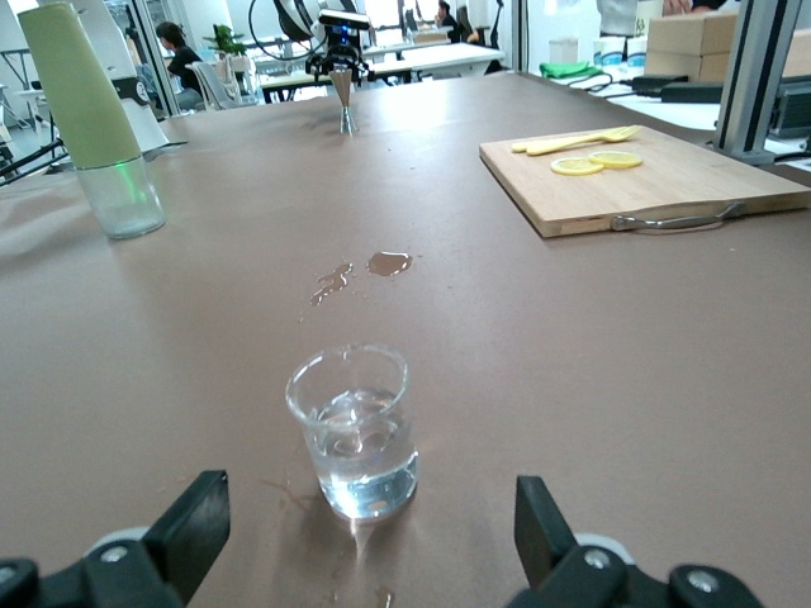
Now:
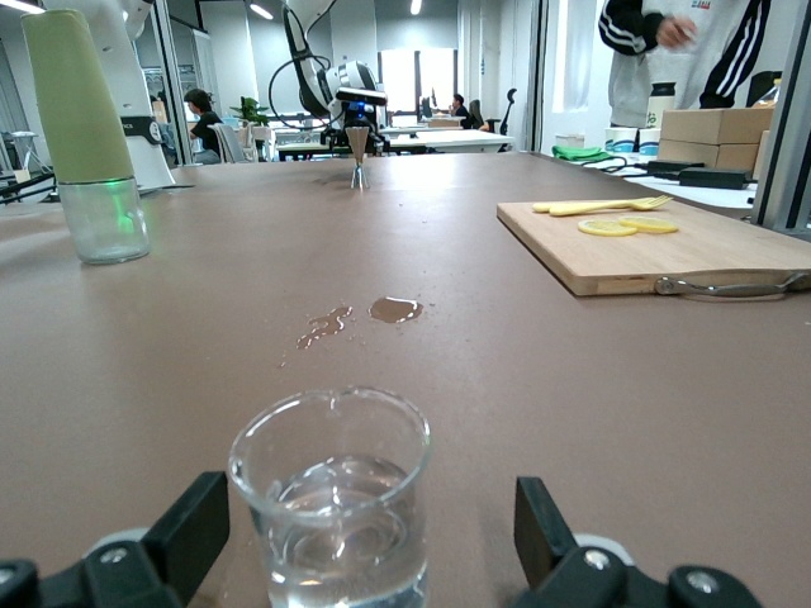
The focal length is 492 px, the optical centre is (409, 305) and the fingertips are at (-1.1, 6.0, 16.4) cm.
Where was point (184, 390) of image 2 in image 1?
[227, 351]
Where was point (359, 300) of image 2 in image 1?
[358, 256]
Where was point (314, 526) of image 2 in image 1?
[341, 432]
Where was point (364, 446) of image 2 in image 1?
[368, 381]
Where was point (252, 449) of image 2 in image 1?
[298, 389]
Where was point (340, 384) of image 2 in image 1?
[349, 335]
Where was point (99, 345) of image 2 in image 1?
[148, 316]
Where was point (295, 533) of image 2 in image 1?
[330, 438]
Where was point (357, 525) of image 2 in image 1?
[368, 431]
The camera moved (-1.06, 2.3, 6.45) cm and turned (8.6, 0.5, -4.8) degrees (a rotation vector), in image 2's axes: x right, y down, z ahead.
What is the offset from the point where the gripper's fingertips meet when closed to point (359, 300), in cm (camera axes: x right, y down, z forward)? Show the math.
Same point in image 1: (358, 256)
Lens distortion: small
Corrected for the turn = (358, 256) rotated by (-8.6, -0.5, 4.8) degrees = (355, 326)
Shift in y = 326 - 300 = 26 px
Pixels from centre = 326 - 305 = 21 px
Depth = (focal length * move down - pixels from centre * move ahead) / shift = (492 * 2.3 - 21 * 6.45) / 26 = (1131.6 - 135.45) / 26 = 996.15 / 26 = 38.3 cm
Right of the camera = (x - centre x) * depth / focal length = (359 - 409) * 38.3 / 492 = -3.9 cm
Down from the camera = (y - centre y) * depth / focal length = (300 - 305) * 38.3 / 492 = -0.4 cm
Offset = (right, down, depth) - fingertips = (-3.9, -0.4, 38.3) - (-1.1, 6.0, 16.4) = (-2.8, -6.4, 21.9) cm
Would the fingertips close on that exact spot? no
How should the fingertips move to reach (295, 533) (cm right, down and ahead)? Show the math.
Same point in image 1: (330, 438)
Lens distortion: small, but the shift is too small to rely on once the turn is undone
Estimated depth ≈ 15.6 cm
Right of the camera = (x - centre x) * depth / focal length = (295 - 409) * 15.6 / 492 = -3.6 cm
Down from the camera = (y - centre y) * depth / focal length = (533 - 305) * 15.6 / 492 = 7.2 cm
Offset = (right, down, depth) - fingertips = (-3.6, 7.2, 15.6) - (-1.1, 6.0, 16.4) = (-2.5, 1.2, -0.8) cm
Would the fingertips close on that exact spot? maybe
